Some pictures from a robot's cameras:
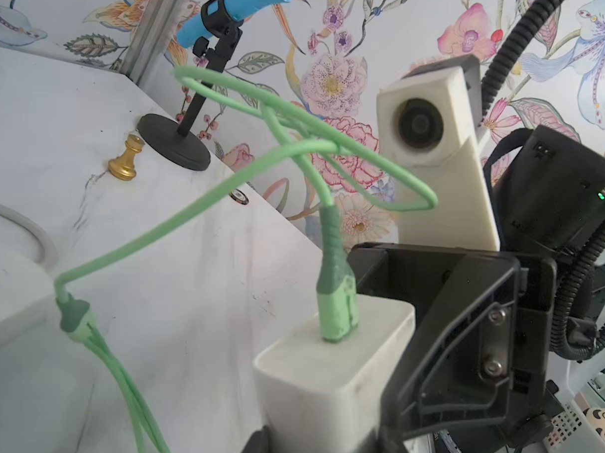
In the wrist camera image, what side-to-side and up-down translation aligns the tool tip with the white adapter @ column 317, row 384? Left by 0.2 cm, up by 3.0 cm.
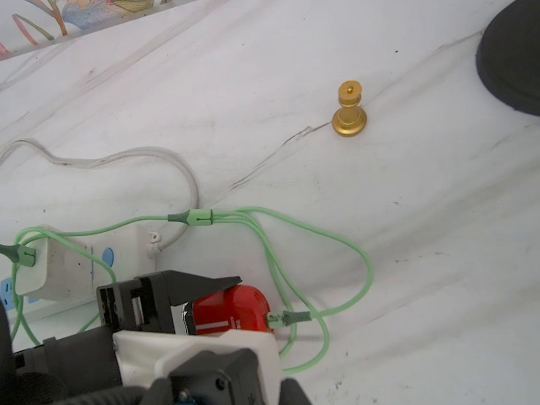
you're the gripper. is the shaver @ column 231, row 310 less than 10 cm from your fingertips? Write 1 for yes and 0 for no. 0
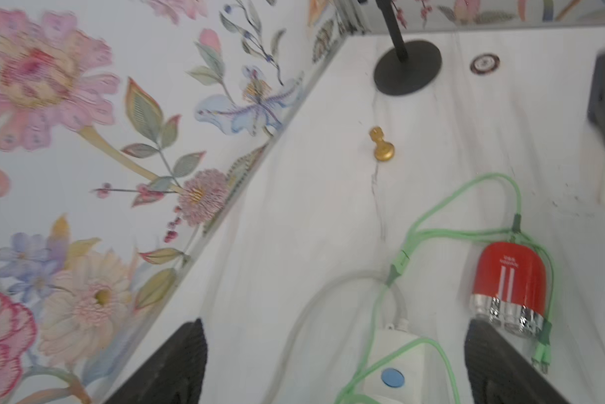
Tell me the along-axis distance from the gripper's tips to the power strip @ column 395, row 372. 11.1 cm.
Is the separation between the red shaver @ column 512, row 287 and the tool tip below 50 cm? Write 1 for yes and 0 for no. 1
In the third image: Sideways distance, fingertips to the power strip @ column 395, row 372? Right by 4.9 cm.
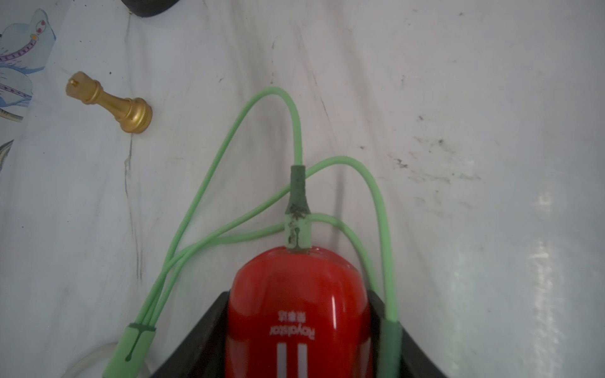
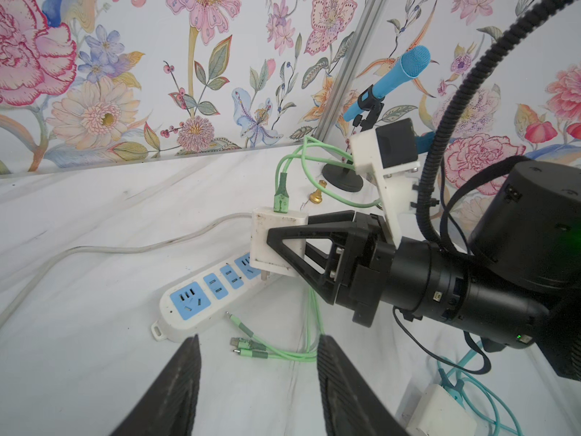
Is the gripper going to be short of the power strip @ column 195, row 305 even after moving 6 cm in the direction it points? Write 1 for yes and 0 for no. 1
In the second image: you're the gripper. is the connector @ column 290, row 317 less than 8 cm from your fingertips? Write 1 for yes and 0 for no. 0
